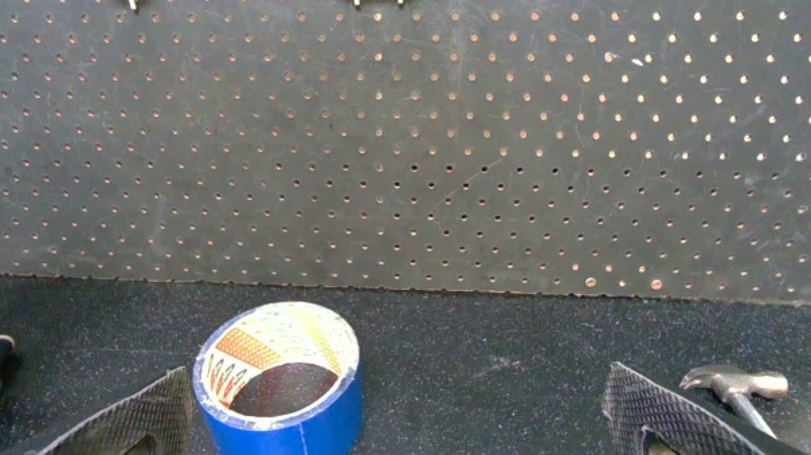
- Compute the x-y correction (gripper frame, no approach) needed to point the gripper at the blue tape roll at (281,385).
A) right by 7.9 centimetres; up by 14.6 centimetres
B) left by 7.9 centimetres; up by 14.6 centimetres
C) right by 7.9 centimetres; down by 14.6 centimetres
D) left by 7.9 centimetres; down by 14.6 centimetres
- D
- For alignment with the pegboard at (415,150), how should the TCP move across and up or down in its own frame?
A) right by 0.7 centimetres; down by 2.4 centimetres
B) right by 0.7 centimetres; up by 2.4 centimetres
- A
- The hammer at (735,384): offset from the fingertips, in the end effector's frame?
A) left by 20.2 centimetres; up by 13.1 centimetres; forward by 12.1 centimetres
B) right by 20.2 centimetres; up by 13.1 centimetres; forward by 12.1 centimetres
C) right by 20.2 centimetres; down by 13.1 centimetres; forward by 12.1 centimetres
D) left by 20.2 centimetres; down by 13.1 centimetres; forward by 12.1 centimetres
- C
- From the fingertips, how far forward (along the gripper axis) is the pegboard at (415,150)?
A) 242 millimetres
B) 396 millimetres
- A
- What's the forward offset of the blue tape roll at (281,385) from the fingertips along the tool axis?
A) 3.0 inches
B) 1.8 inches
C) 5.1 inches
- C
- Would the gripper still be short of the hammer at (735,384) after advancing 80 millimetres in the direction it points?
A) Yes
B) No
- A
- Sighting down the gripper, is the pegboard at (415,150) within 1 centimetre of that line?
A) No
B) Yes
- A
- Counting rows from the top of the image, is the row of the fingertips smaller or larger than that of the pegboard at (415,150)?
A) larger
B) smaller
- A
